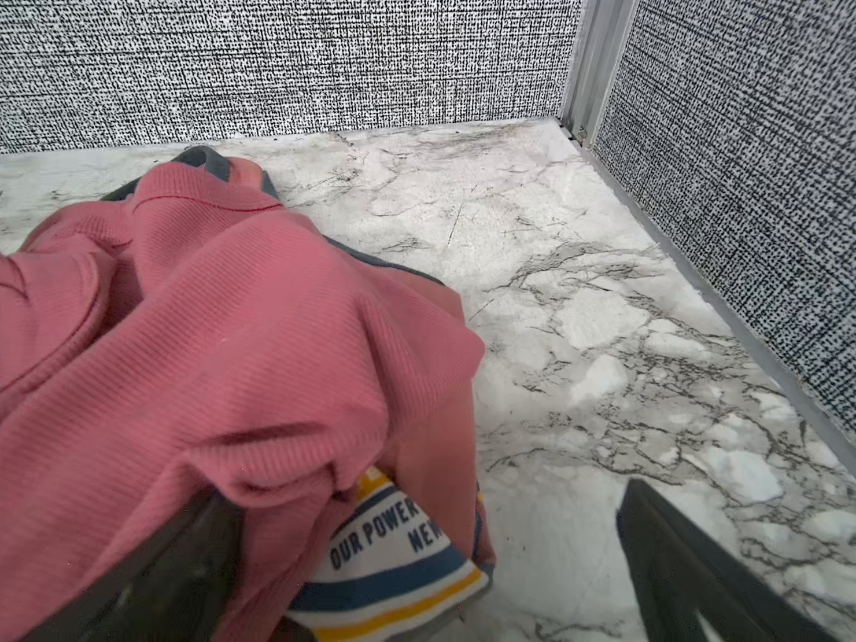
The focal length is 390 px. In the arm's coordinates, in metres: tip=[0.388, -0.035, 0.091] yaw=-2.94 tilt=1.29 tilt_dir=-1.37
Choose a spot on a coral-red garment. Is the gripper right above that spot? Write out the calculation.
Coral-red garment: at (179, 349)
Where the gripper would land: (426, 584)
Gap right in the image ≈ -0.064 m
Gap up in the image ≈ 0.029 m
Image right, in the arm's axes = (cos(yaw), sin(yaw)) = (cos(-2.94), sin(-2.94)) = (-0.980, -0.200)
Image up, in the arm's axes = (-sin(yaw), cos(yaw)) = (0.200, -0.980)
Move = gap right × image right + gap up × image up = -0.064 × (-0.980, -0.200) + 0.029 × (0.200, -0.980) = (0.069, -0.016) m
Target = tip + move = (0.388, -0.035) + (0.069, -0.016) = (0.457, -0.051) m
Distance to move = √(0.069² + (-0.016)²) = 0.071 m
Lined up (within 0.02 m)? 0.071 ≥ 0.02, so no
